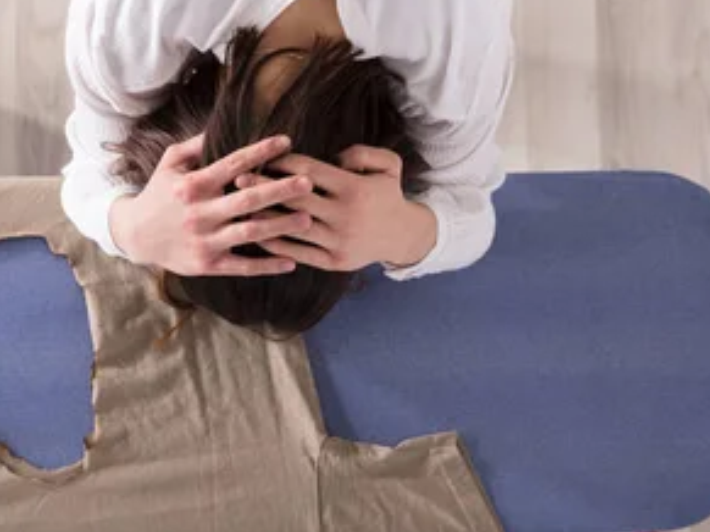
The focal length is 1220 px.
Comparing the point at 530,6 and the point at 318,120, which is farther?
the point at 530,6

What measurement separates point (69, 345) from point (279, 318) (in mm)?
461

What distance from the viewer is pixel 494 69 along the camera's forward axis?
3.03 ft

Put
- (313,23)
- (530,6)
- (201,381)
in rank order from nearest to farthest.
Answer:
(313,23)
(201,381)
(530,6)

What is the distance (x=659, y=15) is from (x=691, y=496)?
2.98 feet

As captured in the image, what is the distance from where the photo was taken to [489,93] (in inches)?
36.8

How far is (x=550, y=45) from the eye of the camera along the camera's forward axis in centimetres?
198

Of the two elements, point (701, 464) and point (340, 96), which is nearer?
point (340, 96)

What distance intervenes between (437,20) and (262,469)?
1.97 feet

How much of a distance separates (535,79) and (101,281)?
921 mm

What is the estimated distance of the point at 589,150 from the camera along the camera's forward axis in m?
1.97

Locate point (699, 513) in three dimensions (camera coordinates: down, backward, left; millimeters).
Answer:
(273, -1382, -379)

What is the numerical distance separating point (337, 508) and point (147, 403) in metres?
0.23

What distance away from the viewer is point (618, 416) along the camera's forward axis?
1359mm

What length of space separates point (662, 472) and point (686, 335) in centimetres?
15

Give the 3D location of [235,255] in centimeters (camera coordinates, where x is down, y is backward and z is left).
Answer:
(-1, -87, 9)

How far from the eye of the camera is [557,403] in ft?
4.43

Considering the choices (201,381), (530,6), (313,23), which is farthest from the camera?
(530,6)

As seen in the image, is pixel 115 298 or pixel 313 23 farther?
pixel 115 298

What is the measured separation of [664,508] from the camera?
137cm

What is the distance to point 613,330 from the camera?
4.47 feet

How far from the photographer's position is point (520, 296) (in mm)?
1353

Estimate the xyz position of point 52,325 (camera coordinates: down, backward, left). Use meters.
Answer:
(0.07, -1.32, 0.33)
